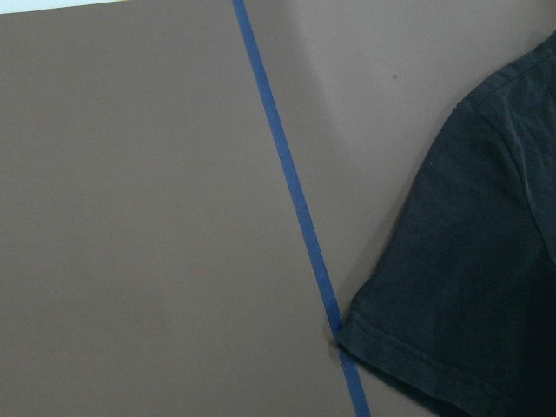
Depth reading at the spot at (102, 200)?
293 mm.
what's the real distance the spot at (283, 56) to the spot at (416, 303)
233 mm.
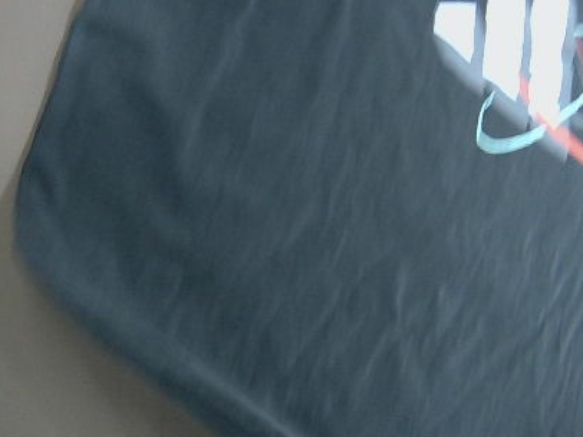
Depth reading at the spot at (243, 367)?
360 mm.
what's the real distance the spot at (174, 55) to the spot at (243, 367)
167 mm.
